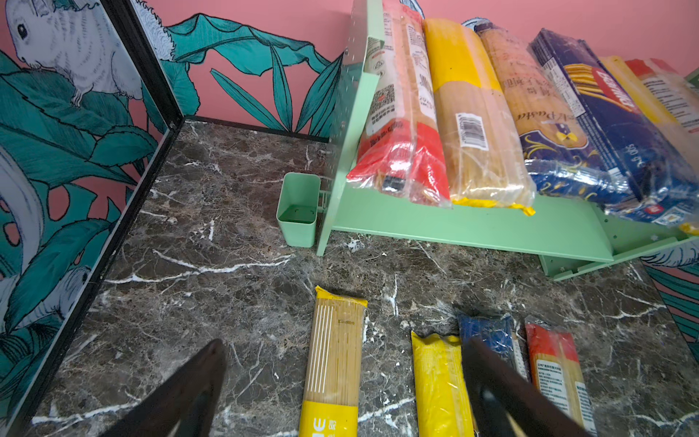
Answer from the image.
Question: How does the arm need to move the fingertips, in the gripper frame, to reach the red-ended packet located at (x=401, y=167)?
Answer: Right: 0.045 m, up: 0.034 m, forward: 0.111 m.

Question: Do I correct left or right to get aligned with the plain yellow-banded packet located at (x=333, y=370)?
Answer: Left.

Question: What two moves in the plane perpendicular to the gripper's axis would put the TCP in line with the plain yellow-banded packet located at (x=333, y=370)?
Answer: Left: 0.010 m, down: 0.266 m.

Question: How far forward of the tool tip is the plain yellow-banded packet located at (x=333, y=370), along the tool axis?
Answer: 0.160 m.

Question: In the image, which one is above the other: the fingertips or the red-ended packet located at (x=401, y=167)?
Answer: The red-ended packet located at (x=401, y=167).

